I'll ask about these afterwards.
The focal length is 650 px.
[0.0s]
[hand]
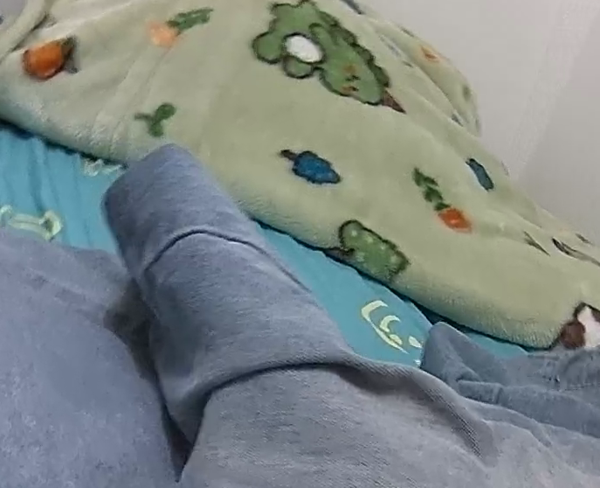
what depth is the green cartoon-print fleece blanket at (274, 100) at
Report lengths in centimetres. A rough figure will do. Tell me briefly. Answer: Depth: 68cm.
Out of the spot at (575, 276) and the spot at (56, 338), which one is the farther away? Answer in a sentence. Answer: That's the spot at (575, 276).
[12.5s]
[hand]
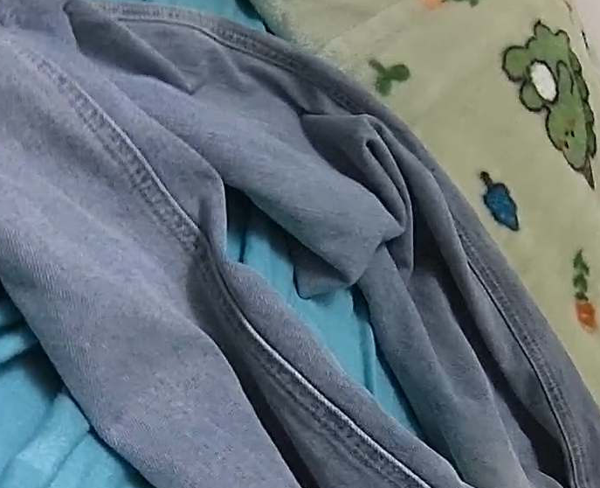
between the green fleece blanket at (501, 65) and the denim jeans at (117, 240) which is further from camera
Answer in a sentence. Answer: The green fleece blanket lies farther out.
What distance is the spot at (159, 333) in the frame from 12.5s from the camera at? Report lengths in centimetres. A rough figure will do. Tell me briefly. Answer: About 22cm.
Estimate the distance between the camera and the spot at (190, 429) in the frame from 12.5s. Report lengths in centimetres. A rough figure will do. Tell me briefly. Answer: About 22cm from the camera.
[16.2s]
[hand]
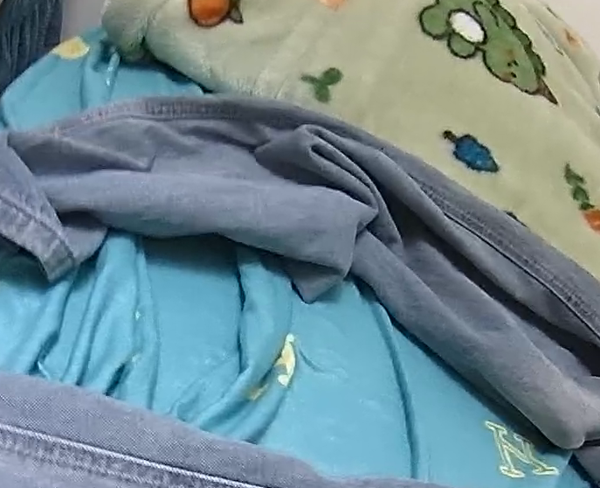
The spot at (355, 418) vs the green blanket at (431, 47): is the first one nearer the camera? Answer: yes
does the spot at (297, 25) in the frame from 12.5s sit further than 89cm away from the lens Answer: no
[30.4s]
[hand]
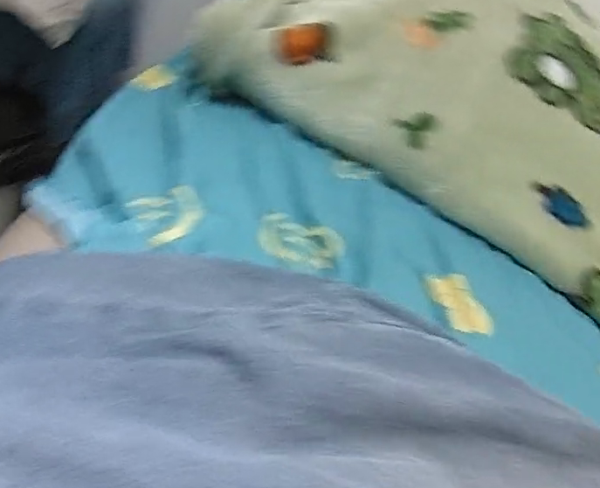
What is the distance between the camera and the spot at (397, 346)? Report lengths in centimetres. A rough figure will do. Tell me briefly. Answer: 33cm from the camera.
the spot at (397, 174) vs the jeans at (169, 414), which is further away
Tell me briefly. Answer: Farther: the spot at (397, 174)
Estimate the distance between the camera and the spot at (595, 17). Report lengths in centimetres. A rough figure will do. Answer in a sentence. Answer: The spot at (595, 17) sits about 109cm away.
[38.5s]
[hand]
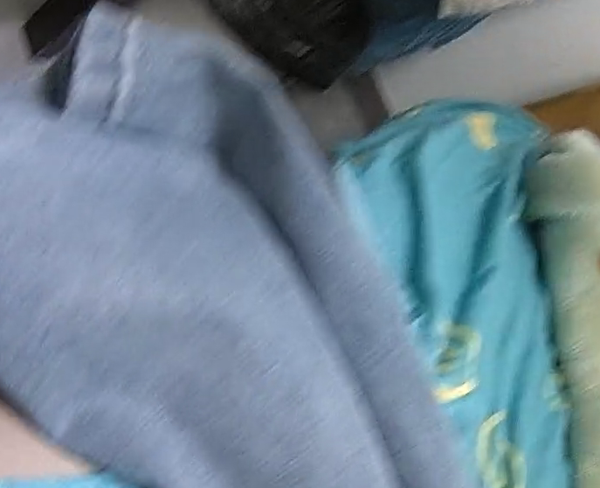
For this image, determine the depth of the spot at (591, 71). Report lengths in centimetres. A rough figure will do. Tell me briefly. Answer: 101cm, roughly.
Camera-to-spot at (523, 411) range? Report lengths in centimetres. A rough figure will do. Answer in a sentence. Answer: It's about 47cm away.
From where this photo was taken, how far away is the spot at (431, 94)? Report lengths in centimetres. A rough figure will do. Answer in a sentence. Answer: That's 116cm.
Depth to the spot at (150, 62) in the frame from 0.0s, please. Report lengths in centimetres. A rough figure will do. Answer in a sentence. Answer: The spot at (150, 62) in the frame from 0.0s sits about 66cm away.
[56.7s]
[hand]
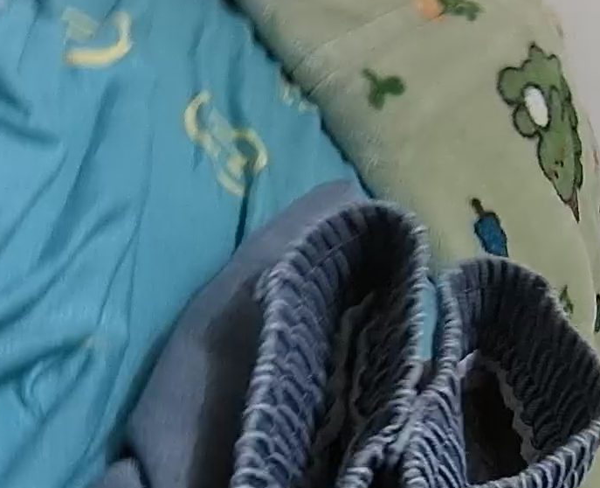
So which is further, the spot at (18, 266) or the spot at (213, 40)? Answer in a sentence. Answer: The spot at (213, 40) is the more distant one.
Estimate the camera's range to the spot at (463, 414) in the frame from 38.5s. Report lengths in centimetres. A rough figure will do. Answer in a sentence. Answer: That's 35cm.
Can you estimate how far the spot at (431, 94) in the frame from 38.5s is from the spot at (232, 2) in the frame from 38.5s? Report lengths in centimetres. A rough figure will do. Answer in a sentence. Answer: I get 63cm.
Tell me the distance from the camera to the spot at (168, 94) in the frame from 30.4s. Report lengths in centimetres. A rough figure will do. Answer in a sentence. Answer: It's roughly 65cm from the lens.
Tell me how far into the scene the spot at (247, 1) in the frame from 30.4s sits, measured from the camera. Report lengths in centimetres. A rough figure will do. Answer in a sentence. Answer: I'd say 61cm.
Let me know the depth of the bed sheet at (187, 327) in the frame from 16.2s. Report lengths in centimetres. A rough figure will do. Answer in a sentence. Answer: Its depth is about 34cm.
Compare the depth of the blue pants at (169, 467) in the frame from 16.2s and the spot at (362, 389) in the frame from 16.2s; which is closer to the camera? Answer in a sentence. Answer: The blue pants at (169, 467) in the frame from 16.2s is nearer.
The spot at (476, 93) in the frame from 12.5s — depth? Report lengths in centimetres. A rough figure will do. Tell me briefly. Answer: About 62cm.
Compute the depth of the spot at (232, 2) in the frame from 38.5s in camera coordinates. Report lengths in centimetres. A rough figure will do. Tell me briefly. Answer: Around 60cm.
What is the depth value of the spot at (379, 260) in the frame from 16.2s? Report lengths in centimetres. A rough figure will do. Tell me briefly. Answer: Maybe 43cm.
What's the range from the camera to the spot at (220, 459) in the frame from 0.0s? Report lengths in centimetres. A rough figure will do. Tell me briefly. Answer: Estimated at 22cm.
